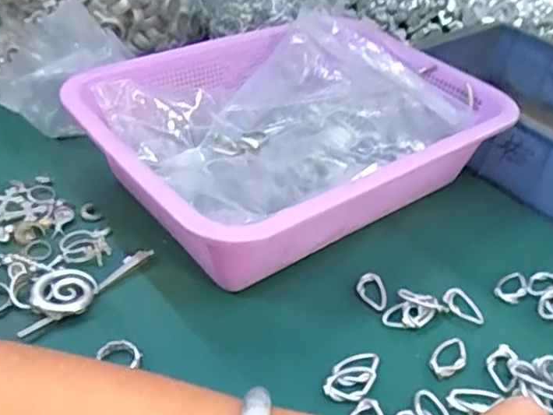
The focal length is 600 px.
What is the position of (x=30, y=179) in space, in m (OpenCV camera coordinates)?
(-0.190, -0.022, 0.466)

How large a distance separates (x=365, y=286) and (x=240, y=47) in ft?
0.79

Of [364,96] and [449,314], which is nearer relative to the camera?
[449,314]

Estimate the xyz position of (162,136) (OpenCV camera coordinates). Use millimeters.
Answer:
(-90, -56, 473)

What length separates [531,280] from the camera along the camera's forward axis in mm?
429

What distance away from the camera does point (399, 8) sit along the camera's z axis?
75.9 centimetres

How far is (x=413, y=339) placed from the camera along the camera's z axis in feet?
1.25

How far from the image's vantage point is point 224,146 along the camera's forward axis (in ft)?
1.53

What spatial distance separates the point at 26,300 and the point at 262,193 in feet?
0.56

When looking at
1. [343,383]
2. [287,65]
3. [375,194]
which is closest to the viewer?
[343,383]

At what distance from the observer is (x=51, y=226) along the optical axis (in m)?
0.43

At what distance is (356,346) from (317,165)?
0.14 m

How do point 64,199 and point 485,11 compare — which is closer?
point 64,199

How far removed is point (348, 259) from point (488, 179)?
16.9 centimetres

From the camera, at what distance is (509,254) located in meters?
0.46

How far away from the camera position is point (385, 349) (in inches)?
14.71

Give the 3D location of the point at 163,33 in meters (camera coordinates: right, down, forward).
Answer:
(-0.111, -0.171, 0.593)

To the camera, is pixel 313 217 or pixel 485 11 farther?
pixel 485 11

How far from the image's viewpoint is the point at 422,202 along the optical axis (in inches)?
19.27

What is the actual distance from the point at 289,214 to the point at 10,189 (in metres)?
0.23

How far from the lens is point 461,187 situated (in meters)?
0.51

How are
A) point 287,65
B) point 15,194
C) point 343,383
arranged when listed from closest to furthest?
point 343,383
point 15,194
point 287,65

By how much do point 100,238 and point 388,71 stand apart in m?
0.24
